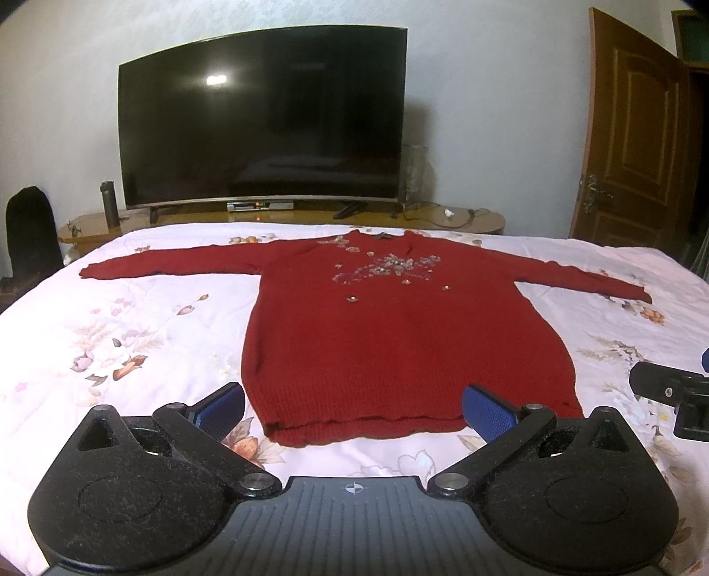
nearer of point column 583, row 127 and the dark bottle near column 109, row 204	dark bottle near column 109, row 204
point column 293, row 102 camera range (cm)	98.6
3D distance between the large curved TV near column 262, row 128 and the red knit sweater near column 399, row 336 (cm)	101.2
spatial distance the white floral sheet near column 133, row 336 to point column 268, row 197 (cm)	91.6
